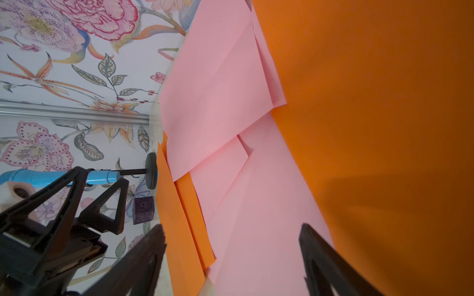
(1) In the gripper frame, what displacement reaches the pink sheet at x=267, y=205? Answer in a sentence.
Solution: Measured from the fingertips in gripper coordinates, the pink sheet at x=267, y=205 lies 0.030 m right, 0.021 m down and 0.042 m forward.
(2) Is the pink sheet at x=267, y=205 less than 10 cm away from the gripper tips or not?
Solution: yes
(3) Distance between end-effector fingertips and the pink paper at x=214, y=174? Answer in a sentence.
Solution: From the end effector fingertips to the pink paper at x=214, y=174 it is 0.120 m.
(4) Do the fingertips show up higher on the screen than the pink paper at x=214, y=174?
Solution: No.
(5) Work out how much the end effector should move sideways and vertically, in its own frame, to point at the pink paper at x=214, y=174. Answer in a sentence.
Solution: In the end effector's frame, pointing the fingers straight at the pink paper at x=214, y=174 calls for a shift of 0.023 m left and 0.041 m down.
